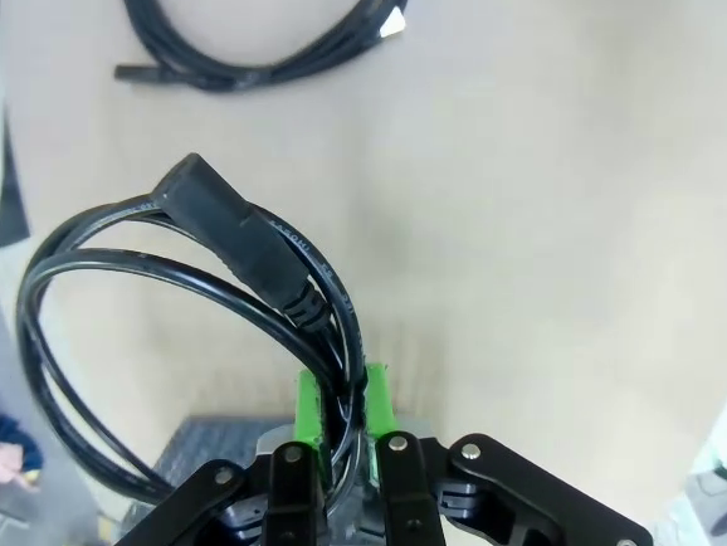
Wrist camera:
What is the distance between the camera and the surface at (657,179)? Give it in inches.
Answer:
approx. 9.7 in
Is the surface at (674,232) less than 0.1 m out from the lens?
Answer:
no
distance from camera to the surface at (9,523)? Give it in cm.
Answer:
approx. 216.8 cm
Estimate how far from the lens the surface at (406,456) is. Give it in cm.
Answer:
approx. 9.9 cm
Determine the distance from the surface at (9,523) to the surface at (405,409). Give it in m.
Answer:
approx. 3.559 m
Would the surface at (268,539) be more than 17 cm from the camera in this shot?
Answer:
no
